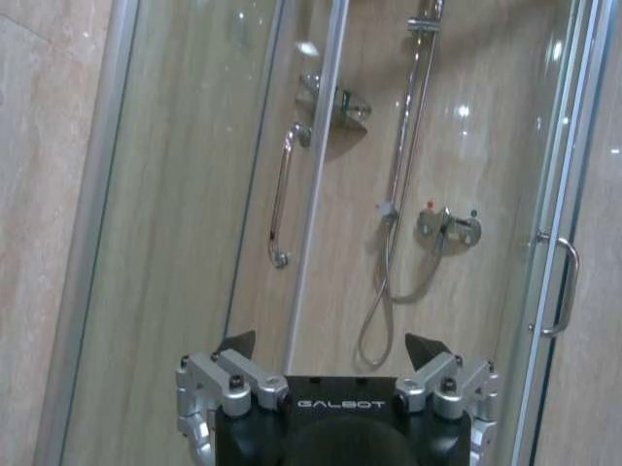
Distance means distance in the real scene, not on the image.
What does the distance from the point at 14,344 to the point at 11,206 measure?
169 millimetres

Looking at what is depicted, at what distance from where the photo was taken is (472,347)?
0.962 metres

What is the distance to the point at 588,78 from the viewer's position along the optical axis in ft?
2.044

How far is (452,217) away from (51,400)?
1048 mm

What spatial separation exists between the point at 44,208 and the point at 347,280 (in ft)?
2.844

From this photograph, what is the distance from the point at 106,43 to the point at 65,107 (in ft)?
0.362

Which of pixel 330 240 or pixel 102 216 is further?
pixel 330 240

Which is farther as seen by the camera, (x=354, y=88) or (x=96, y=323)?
(x=354, y=88)

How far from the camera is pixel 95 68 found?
0.543 m

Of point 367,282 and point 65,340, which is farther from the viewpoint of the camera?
point 367,282

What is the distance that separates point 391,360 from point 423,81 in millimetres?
730

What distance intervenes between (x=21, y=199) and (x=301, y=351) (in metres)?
0.902

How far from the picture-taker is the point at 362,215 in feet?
3.769

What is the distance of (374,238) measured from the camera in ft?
3.682

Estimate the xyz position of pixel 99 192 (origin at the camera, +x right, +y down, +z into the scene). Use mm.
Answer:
(-393, -58, 574)

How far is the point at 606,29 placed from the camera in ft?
2.004

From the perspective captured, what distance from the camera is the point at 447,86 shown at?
1054 mm

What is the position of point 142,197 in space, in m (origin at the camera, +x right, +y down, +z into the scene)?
(-0.315, -0.051, 0.574)

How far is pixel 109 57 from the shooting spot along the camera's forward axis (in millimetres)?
558

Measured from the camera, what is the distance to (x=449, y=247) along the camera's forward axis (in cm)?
100.9

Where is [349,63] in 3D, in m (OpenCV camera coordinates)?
(0.127, -0.481, 1.180)
